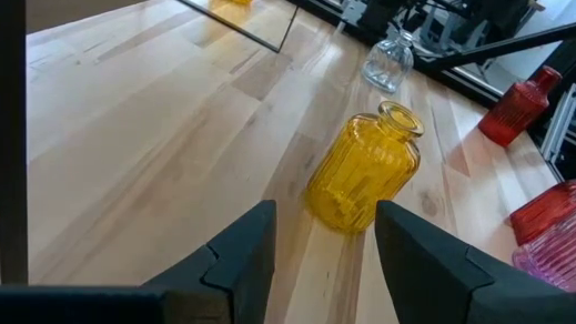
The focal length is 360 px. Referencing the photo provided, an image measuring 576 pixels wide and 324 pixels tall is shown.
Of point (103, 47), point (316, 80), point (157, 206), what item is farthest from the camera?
point (316, 80)

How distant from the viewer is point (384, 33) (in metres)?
0.661

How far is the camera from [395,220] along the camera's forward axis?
89 millimetres

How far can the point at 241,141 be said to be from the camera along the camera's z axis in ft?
1.025

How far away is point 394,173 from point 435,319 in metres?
0.184

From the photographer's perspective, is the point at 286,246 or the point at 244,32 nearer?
the point at 286,246

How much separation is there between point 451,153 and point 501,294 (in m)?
0.450

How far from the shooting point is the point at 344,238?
0.907 feet

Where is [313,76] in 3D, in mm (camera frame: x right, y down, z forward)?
(34, -114, 473)

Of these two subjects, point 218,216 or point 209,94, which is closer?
point 218,216

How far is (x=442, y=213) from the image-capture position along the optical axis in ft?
1.165

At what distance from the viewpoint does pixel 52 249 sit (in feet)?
0.616

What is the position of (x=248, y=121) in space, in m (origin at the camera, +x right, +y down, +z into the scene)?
(-0.037, -0.038, 0.337)

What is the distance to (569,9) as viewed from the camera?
308.0 cm

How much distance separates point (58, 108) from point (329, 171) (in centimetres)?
20.0

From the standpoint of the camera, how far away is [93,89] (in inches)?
11.26

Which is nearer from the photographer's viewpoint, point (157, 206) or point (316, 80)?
point (157, 206)

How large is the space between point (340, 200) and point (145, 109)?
0.563ft

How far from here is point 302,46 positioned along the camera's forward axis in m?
0.534

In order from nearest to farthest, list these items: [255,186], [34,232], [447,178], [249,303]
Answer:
[249,303]
[34,232]
[255,186]
[447,178]

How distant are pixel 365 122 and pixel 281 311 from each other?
13.7cm

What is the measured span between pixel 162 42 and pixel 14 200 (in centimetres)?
31.3

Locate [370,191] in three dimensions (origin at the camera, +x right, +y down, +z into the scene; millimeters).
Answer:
(59, 21, 257)
